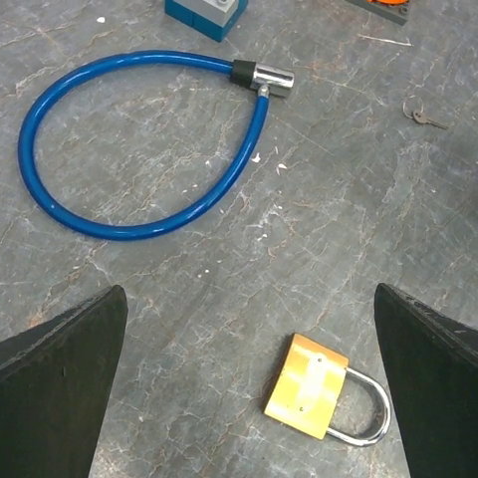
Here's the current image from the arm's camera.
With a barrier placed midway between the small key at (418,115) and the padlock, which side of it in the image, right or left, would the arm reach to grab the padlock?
left
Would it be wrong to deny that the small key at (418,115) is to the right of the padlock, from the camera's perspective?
yes
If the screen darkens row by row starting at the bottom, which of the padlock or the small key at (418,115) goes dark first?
the padlock
